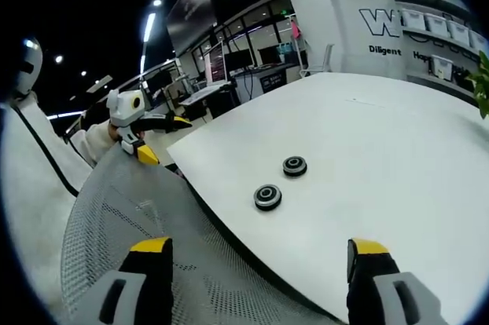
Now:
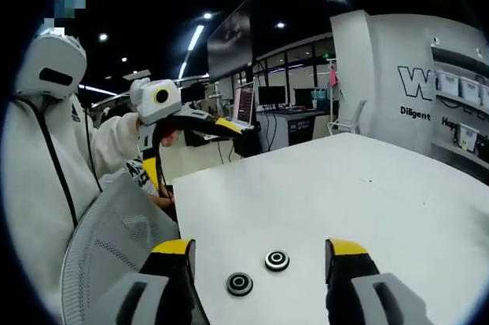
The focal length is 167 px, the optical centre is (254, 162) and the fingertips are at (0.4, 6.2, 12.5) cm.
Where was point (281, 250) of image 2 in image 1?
[295, 156]
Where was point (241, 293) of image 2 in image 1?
[271, 204]
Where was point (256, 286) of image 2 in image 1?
[283, 195]
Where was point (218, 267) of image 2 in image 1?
[238, 192]
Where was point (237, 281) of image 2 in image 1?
[265, 192]
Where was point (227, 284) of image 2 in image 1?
[255, 198]
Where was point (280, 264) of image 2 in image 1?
[298, 167]
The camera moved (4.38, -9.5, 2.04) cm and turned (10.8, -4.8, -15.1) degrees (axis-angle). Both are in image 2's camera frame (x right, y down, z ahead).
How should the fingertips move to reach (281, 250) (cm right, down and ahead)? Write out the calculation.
In image 1: (295, 156)
Lens distortion: too large to triangulate
Depth by eye ≈ 27.3 cm
Right of the camera ≈ 4.8 cm
Down from the camera ≈ 16.2 cm
From the fingertips = (right, down, depth) - fingertips = (4.8, 16.2, 27.3) - (0.4, 6.2, 12.5) = (4.4, 10.0, 14.8) cm
Is that point where the fingertips would close? no
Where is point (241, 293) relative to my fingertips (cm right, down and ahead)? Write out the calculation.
In image 1: (271, 204)
Lens distortion: too large to triangulate
Depth by eye ≈ 20.2 cm
Right of the camera ≈ -2.1 cm
Down from the camera ≈ 20.5 cm
From the fingertips = (right, down, depth) - fingertips = (-2.1, 20.5, 20.2) - (0.4, 6.2, 12.5) = (-2.5, 14.3, 7.7) cm
Is that point where the fingertips would close? no
